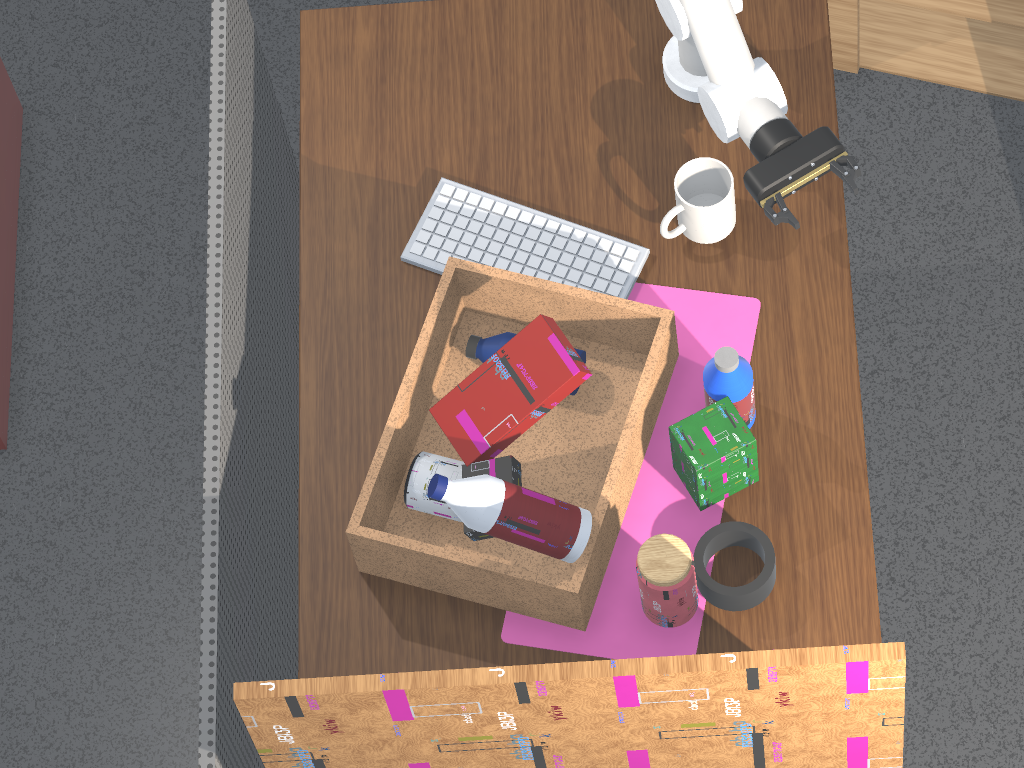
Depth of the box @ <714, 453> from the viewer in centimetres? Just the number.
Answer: 402
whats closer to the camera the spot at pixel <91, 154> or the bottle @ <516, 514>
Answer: bottle @ <516, 514>
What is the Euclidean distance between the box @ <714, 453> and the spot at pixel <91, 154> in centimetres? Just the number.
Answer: 186
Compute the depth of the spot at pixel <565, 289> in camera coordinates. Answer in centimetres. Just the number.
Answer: 414
